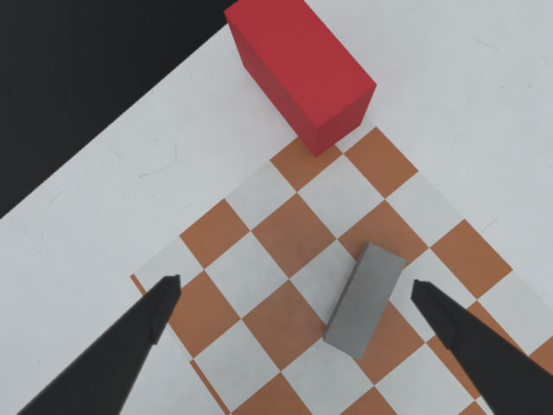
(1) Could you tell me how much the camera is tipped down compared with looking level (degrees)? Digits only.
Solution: 80
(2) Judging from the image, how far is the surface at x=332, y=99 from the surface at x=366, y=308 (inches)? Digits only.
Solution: 6.5
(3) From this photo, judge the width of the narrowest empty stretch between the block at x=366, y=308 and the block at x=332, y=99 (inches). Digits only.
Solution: 3.6
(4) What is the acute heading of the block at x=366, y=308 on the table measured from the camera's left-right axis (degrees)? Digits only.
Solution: 63
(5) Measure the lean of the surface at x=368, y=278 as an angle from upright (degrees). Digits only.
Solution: 90
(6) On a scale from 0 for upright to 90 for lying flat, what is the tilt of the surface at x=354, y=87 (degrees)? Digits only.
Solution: 90
